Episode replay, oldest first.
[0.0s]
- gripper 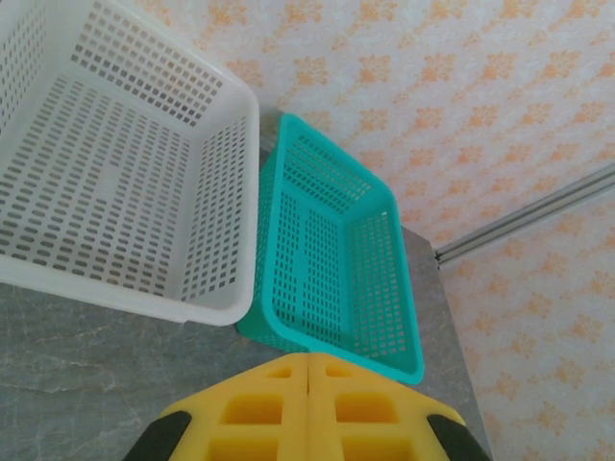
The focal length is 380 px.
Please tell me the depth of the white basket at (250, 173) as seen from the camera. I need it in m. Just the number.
0.43
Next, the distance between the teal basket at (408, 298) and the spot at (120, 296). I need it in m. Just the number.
0.40
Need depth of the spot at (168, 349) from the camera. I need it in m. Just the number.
0.39
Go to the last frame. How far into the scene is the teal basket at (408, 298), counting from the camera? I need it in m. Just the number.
0.55
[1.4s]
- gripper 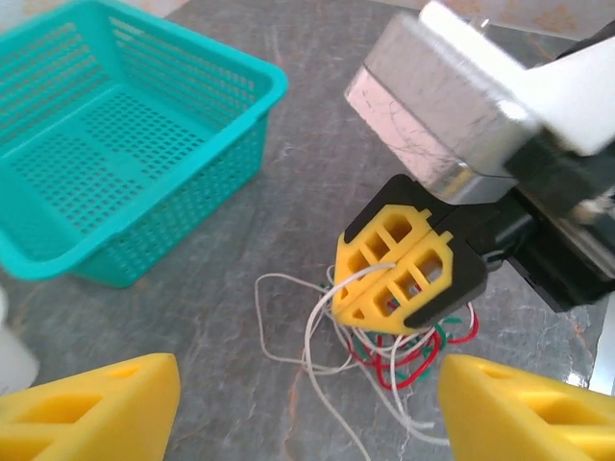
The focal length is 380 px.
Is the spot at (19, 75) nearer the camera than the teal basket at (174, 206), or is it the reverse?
teal basket at (174, 206)
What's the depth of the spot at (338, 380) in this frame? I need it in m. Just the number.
0.29
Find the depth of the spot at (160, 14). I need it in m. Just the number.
0.63
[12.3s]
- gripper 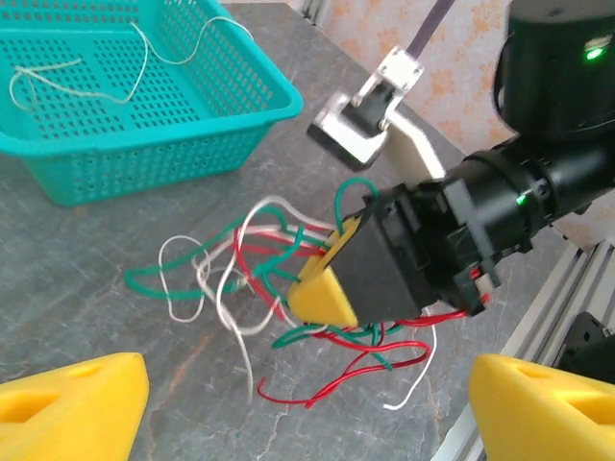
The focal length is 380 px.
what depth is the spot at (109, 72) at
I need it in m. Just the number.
0.46
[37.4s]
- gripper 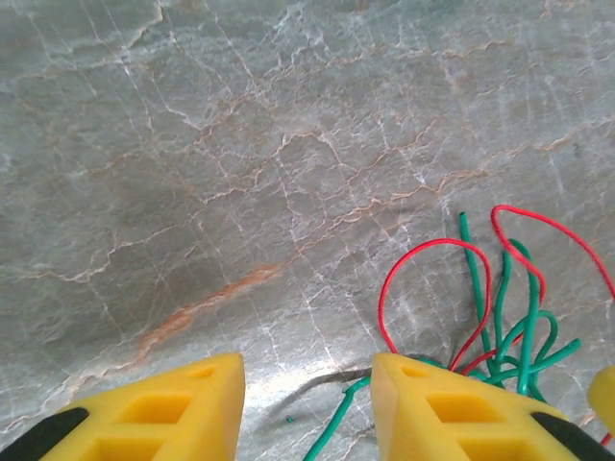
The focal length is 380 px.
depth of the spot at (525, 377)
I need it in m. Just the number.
0.17
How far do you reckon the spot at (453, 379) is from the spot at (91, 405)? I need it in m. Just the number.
0.07
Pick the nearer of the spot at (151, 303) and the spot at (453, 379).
spot at (453, 379)
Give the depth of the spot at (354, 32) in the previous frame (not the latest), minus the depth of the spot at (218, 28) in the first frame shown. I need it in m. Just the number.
0.31
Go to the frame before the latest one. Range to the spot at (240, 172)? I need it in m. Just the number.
0.44
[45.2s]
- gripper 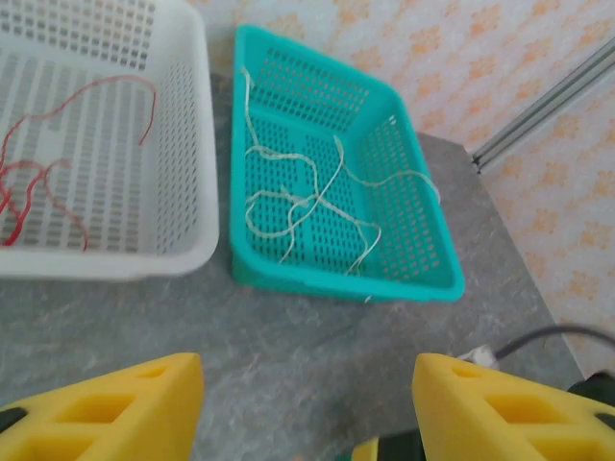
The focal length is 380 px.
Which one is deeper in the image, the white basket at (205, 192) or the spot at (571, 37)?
spot at (571, 37)
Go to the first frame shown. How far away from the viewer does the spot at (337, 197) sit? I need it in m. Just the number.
0.68
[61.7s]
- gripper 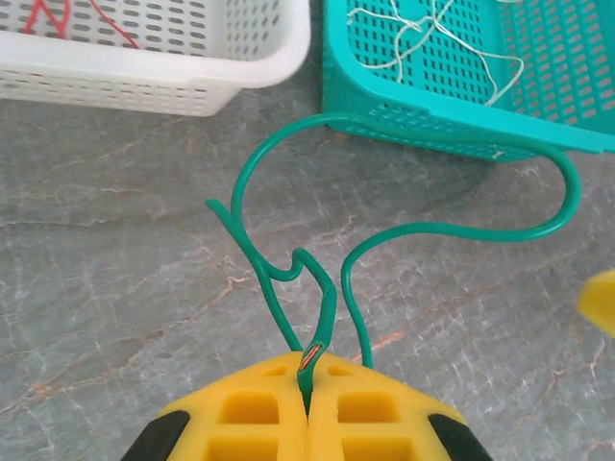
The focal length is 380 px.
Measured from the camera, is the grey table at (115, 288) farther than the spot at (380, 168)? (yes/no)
no
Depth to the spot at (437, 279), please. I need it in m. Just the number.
0.31
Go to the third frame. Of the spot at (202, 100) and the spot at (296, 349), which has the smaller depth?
spot at (296, 349)
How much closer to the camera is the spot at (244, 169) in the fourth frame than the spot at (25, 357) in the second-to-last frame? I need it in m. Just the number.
0.15
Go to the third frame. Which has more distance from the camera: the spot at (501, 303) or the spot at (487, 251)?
spot at (501, 303)
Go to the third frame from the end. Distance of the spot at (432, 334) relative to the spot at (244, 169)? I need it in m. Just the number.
0.11
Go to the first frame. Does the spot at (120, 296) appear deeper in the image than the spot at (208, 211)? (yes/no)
no
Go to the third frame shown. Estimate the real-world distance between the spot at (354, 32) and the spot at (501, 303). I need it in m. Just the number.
0.63
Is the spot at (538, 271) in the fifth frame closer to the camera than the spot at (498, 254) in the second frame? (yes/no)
no
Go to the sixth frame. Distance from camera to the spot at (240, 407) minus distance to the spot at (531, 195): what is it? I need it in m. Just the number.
-0.30
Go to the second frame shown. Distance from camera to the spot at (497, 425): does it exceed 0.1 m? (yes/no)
no
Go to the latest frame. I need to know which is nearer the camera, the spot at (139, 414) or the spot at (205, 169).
spot at (139, 414)
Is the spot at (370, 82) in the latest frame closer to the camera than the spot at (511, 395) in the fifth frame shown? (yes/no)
no
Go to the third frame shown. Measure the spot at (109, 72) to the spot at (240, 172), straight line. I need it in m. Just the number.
0.21
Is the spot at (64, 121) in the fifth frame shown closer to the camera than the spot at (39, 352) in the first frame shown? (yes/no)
no
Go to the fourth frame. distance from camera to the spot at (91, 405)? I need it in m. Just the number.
0.07
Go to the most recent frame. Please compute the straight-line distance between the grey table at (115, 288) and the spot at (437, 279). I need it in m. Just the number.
0.24
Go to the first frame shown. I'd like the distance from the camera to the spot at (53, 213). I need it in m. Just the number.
0.36
